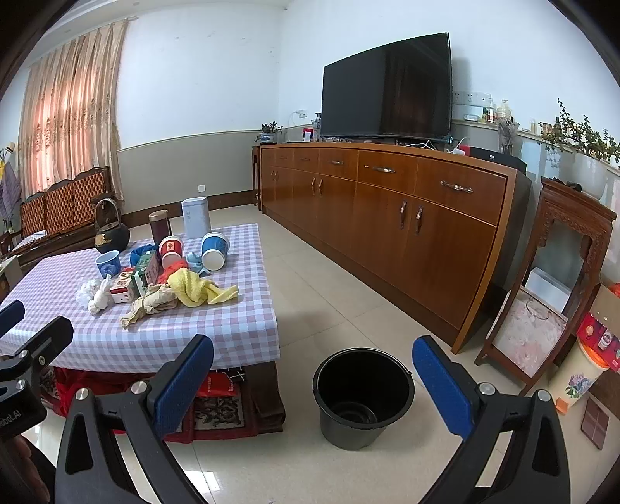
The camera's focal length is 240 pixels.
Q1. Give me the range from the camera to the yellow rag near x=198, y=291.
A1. That's 0.387 m.

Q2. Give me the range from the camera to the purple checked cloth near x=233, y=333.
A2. Estimated at 0.367 m.

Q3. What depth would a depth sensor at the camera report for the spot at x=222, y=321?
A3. 0.371 m, roughly.

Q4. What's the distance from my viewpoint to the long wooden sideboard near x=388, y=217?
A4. 1.064 m, roughly.

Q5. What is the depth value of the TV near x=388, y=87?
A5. The camera is 1.077 m from the TV near x=388, y=87.

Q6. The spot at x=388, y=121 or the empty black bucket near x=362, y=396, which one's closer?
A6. The empty black bucket near x=362, y=396, by the look of it.

